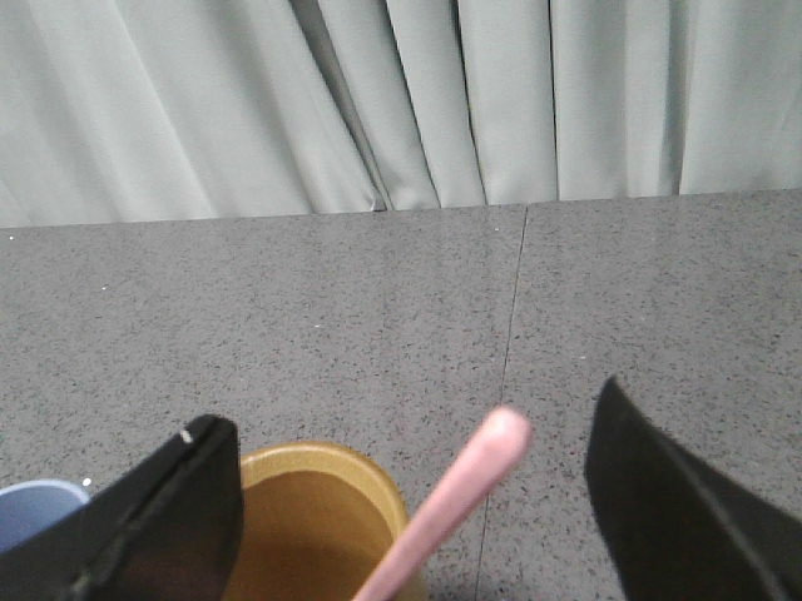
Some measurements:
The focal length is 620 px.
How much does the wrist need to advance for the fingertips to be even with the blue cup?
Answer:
I'd say 0.109 m.
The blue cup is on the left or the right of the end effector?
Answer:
Left for the blue cup.
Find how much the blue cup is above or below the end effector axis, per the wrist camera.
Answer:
Offset is 0.104 m down.
